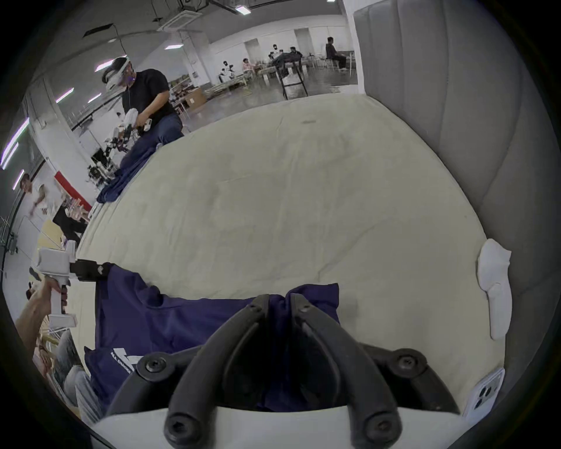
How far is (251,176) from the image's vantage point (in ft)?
0.990

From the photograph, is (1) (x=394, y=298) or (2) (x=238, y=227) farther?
(2) (x=238, y=227)

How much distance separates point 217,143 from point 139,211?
1.037 feet

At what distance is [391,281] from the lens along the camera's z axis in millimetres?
149

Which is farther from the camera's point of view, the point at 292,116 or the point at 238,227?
the point at 292,116

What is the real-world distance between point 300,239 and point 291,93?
2.837 metres

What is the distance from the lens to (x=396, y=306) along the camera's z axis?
0.132m

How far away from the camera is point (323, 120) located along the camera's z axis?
38.0 centimetres

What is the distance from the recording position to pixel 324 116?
396 millimetres

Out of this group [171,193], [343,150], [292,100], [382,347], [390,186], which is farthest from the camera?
[292,100]

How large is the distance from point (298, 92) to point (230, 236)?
2.838 metres

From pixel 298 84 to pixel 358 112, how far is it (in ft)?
7.852

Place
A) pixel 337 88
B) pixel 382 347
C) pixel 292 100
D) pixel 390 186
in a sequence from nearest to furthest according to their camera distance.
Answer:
pixel 382 347 → pixel 390 186 → pixel 292 100 → pixel 337 88

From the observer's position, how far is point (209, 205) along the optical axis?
0.287 metres

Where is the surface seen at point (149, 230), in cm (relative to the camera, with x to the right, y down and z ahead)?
(-30.0, 1.3, 30.5)

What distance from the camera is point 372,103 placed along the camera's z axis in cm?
41.5

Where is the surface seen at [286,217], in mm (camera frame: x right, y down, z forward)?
(9, -11, 229)

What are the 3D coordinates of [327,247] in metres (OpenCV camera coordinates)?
(0.055, 0.026, 0.191)

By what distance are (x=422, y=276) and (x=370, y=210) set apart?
10.9 centimetres

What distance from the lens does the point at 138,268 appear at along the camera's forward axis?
0.249 meters

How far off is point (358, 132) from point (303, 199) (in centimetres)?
23.8

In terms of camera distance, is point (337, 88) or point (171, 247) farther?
point (337, 88)

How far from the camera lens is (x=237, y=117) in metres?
0.584
